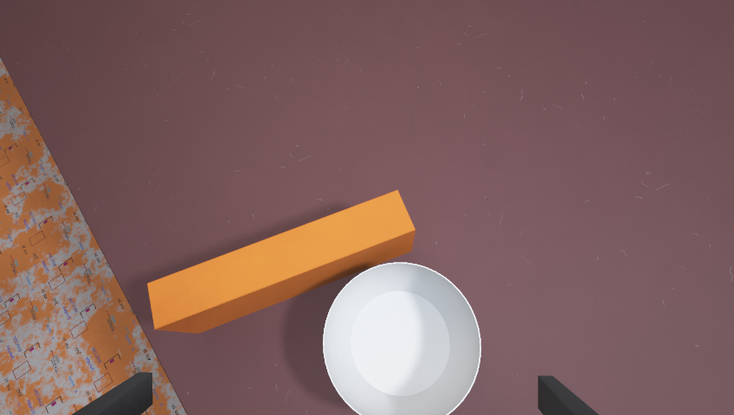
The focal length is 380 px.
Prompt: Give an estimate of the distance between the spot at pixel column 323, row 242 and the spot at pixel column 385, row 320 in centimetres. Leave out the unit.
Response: 11.5

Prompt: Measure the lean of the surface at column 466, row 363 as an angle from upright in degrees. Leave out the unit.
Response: 16

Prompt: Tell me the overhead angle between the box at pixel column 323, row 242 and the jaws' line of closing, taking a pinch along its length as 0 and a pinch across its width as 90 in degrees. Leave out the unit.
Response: 21

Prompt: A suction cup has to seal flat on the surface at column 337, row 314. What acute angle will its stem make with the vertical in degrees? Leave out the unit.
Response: 76

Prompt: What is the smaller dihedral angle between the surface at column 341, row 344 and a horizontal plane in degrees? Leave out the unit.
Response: 68

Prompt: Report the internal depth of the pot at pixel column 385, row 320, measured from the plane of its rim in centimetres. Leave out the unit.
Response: 5.8

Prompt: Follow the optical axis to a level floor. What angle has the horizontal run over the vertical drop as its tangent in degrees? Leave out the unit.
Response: 21

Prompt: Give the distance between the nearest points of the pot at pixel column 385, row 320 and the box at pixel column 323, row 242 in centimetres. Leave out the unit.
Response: 1.4

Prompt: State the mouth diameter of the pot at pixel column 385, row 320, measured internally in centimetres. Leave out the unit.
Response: 13.6

